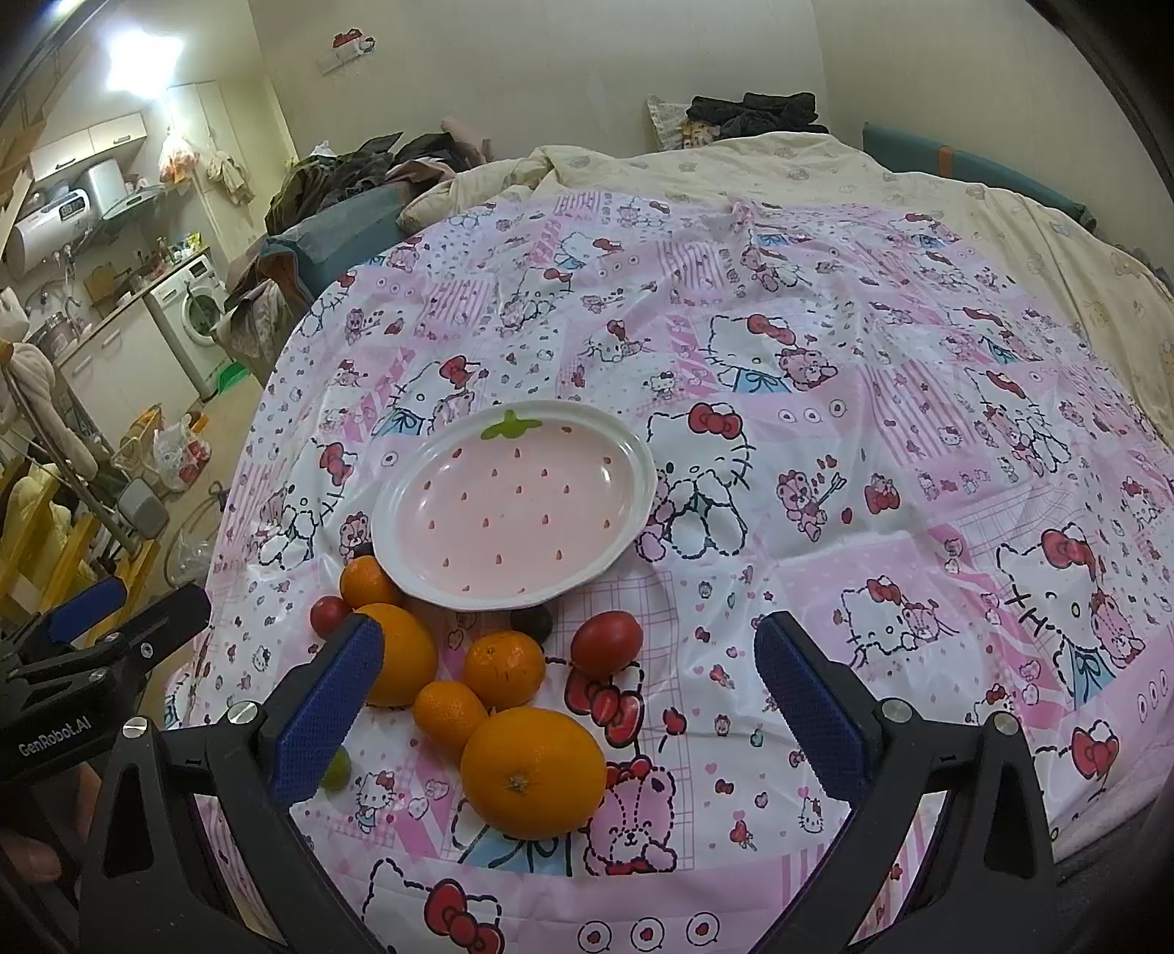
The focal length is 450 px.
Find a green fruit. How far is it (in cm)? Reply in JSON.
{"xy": [340, 780], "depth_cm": 18.5}
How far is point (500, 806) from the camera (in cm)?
14.8
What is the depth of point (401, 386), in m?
0.453
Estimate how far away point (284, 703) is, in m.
0.067
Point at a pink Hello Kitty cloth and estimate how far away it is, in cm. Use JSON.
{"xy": [890, 452], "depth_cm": 27.0}
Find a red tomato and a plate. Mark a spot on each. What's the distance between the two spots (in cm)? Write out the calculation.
Red tomato: pixel (609, 641), depth ≈ 21.8 cm
Plate: pixel (519, 501), depth ≈ 32.9 cm
Difference in the image plane ≈ 8.7 cm
Depth difference = 32.9 - 21.8 = 11.1 cm
Straight-line distance = sqrt(difference in the image plane^2 + depth difference^2) = sqrt(8.7^2 + 11.1^2) = 14.1 cm
